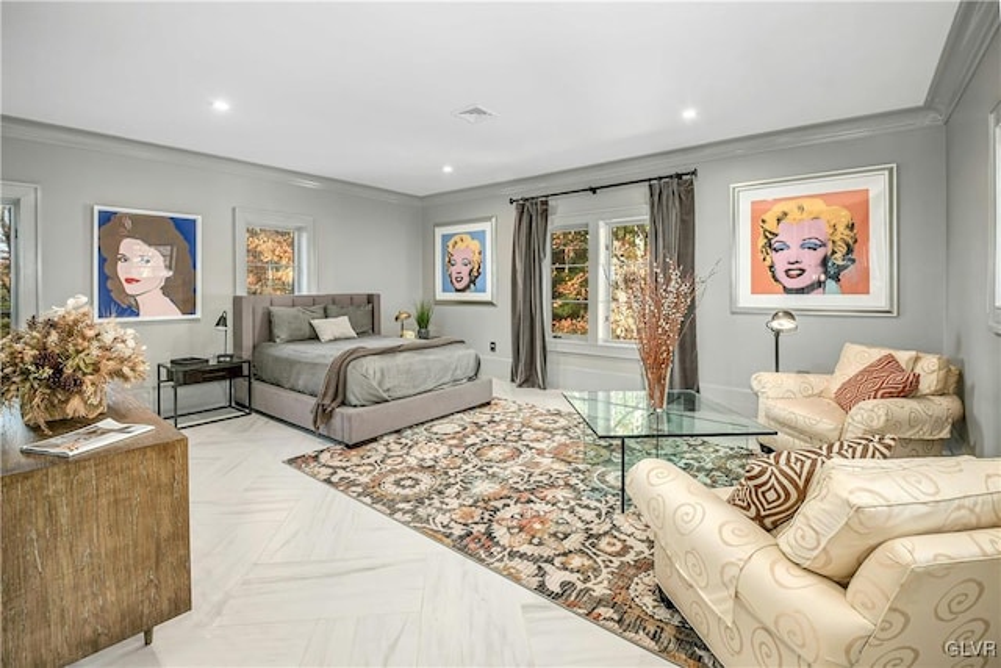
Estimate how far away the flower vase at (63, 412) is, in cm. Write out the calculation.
Edges: (20, 413), (107, 408)
Physical size ~ 32.0 cm
Apparent size = sqrt((107 - 20)**2 + (413 - 408)**2) = 87 px
Focal length ~ 500 px
Depth = focal length * physical size / apparent size = 500 * 32.0 / 87 = 183.9 cm
